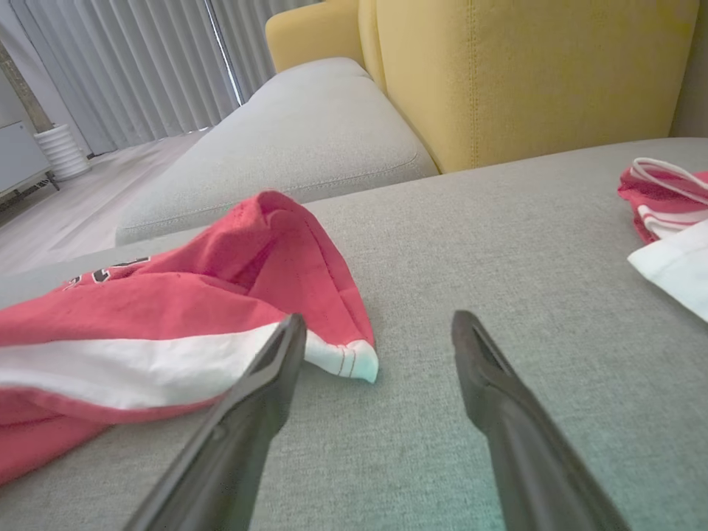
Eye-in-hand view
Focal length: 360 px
> Is the yellow cushion at pixel 528,67 nearer to the camera than the grey cushion at pixel 299,140, or the other way round? Reply in plain English.
The yellow cushion is the nearer one.
> Which is at less depth: the surface at 639,487 or the surface at 314,373? Reply in plain English.
It's the surface at 639,487.
> How do the surface at 520,117 and the surface at 375,353 compare, which is closer to the camera? Reply in plain English.
The closer one is the surface at 375,353.
> Of the two, the surface at 31,231 and the surface at 561,26, which one is farther back? Reply in plain English.
That would be the surface at 31,231.
> Guess how far the surface at 30,243 is from the lens. Roughly is fine. Reply in plain English.
The depth is 1820 millimetres.
> Please estimate how far the grey cushion at pixel 299,140 lies from the yellow cushion at pixel 528,67. Roughly is fine. Reply in plain English.
Best guess: 389 millimetres.
